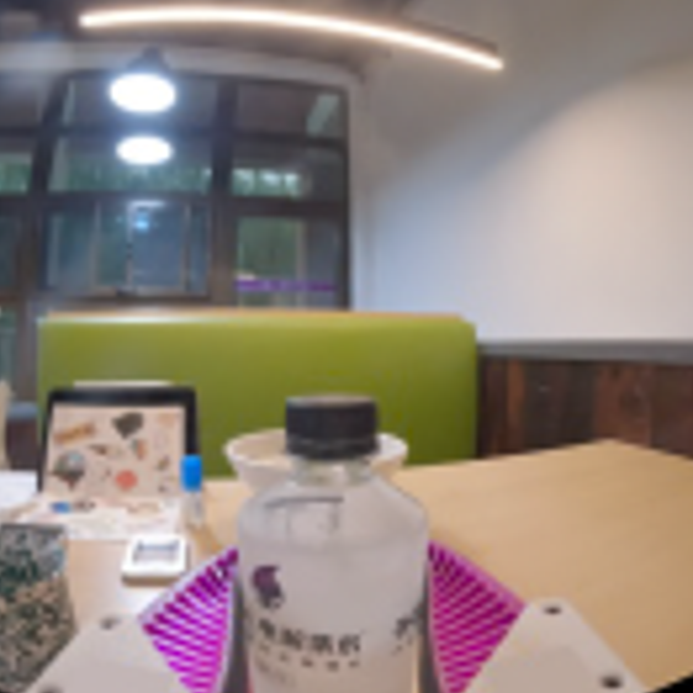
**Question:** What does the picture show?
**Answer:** A clear bottle with a black cap is between the magenta fingers of a gripper, with a wooden table, a green bench seat and a dark-framed window behind it.

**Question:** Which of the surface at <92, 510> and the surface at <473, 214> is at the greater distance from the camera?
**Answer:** It's the surface at <473, 214>.

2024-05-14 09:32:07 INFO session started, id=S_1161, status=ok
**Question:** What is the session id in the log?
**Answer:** The session id is S_1161.

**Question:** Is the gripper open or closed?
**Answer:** The gripper is open around a bottle.

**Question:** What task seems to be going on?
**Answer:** The gripper seems to be picking up or placing a bottle.

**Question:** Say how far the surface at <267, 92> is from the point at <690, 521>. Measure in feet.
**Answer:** Around 12.0 ft, point to point.

